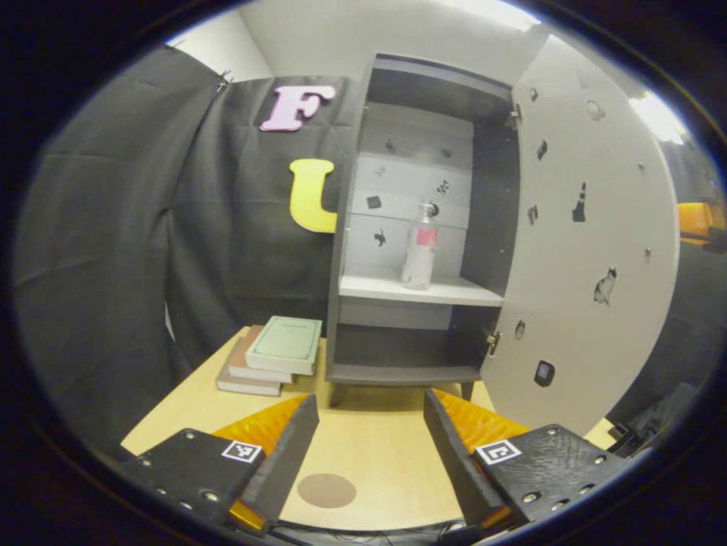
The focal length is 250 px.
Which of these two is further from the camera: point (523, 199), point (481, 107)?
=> Point (481, 107), I'd say.
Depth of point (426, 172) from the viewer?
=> 673 mm from the camera.
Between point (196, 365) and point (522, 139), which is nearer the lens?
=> Should be point (522, 139).
